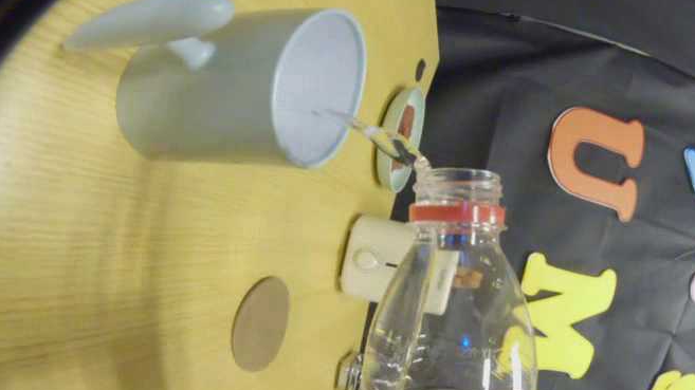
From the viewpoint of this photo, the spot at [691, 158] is 0.682m away.
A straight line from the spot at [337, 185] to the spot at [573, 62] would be 0.842m long.
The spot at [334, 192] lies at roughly 0.446m from the camera.
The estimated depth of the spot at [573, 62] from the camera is 0.788m.
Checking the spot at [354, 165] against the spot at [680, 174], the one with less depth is the spot at [354, 165].
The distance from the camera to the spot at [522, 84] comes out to 0.821m.
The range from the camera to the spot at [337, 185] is 0.452m.
